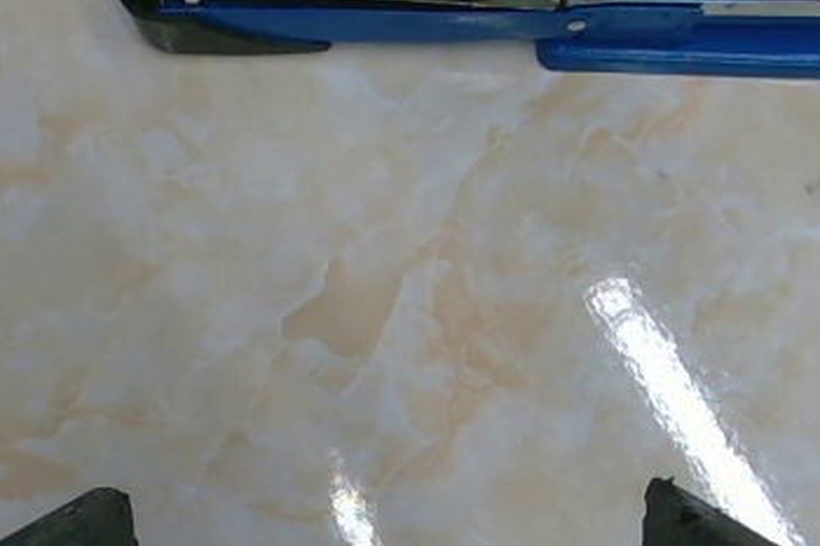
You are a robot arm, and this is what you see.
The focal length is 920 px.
**Question:** Determine if the blue stapler at (650, 15) is positioned left of the end effector. Yes or no?
**Answer:** no

**Question:** How deep is the blue stapler at (650, 15) relative to the fingertips, in the gripper's pointing direction, in inches? No need to be exact.
**Answer:** 8 in

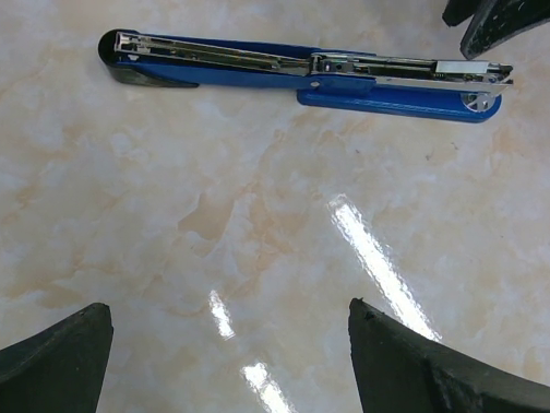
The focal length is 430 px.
**Question:** Determine if the blue stapler at (439, 89) is positioned left of the end effector. Yes or no?
**Answer:** no

**Question:** How deep is the blue stapler at (439, 89) relative to the fingertips, in the gripper's pointing direction, in inches? No need to be exact.
**Answer:** 8 in

